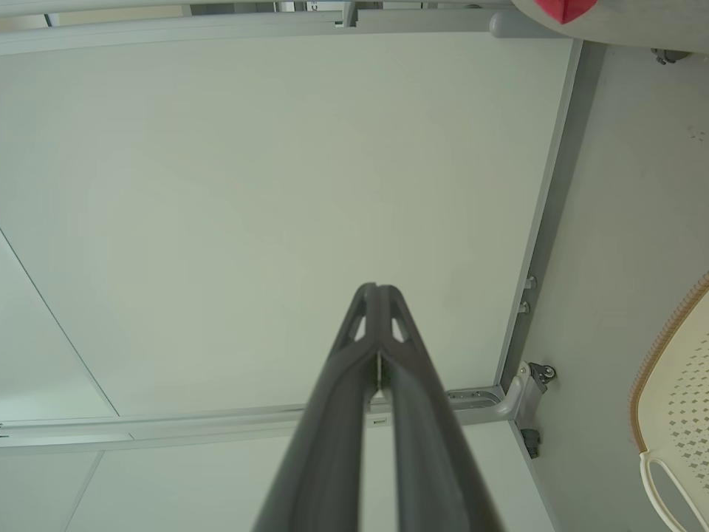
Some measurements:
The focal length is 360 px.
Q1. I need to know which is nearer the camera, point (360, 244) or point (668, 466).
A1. point (668, 466)

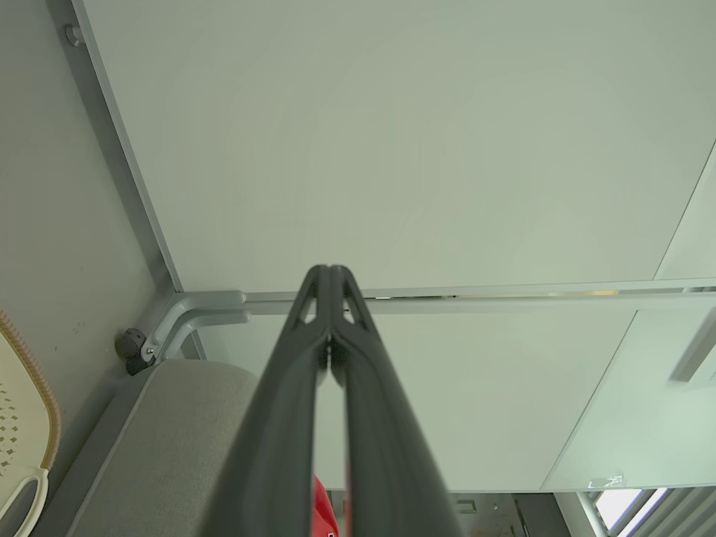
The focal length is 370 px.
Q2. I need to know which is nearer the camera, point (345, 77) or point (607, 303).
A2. point (345, 77)

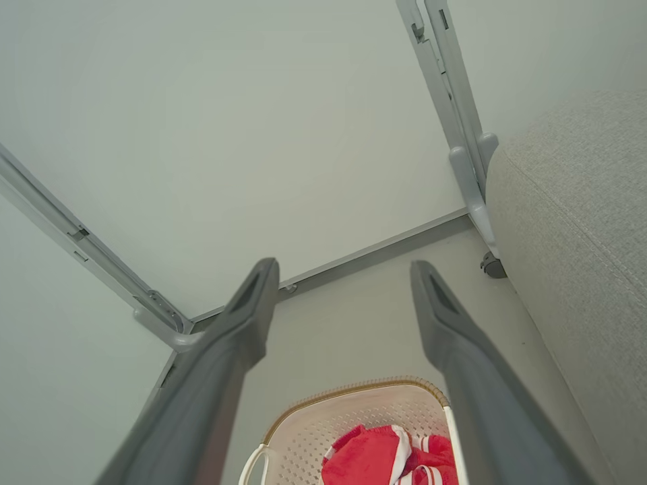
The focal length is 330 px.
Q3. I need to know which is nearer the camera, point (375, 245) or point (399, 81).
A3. point (399, 81)

